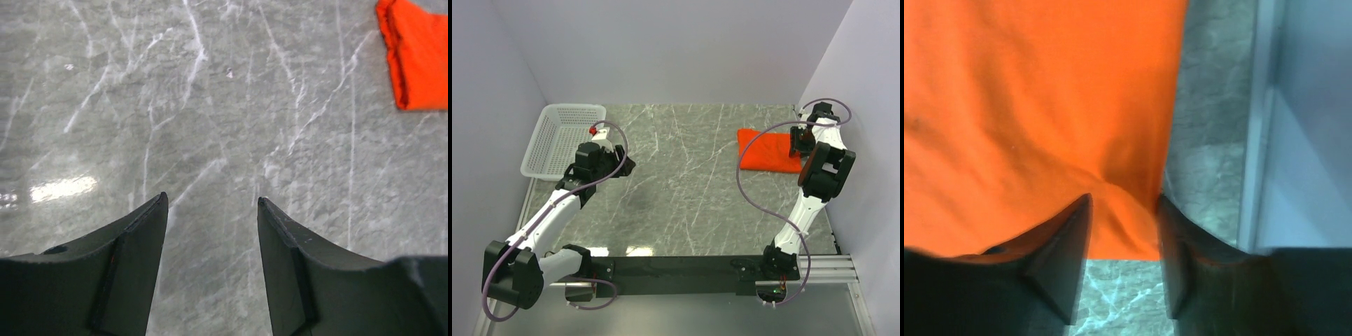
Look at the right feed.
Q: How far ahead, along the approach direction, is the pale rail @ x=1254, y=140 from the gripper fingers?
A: Approx. 4 centimetres.
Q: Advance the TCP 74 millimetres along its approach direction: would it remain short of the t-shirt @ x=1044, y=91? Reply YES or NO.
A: NO.
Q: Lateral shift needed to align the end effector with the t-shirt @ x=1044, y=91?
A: 4 centimetres to the left.
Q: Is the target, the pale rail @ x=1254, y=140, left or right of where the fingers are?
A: Right.
